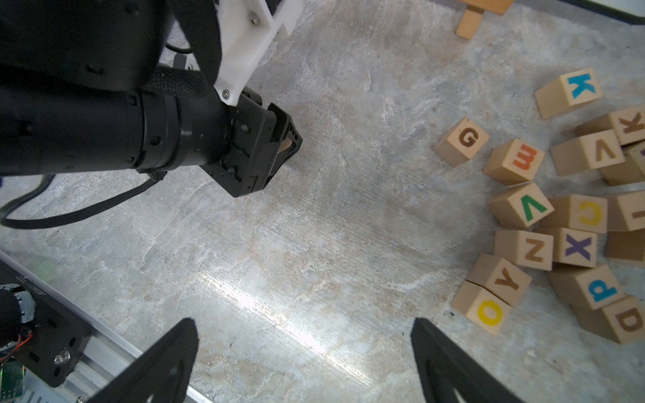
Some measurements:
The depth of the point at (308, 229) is 256 mm.
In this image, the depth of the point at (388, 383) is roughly 232 mm.
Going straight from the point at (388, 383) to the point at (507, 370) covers 116 mm.
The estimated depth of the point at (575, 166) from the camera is 218 mm.
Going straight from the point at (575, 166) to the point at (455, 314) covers 177 mm.
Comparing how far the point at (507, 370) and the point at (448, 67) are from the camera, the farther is the point at (448, 67).
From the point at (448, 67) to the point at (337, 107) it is 133 mm.
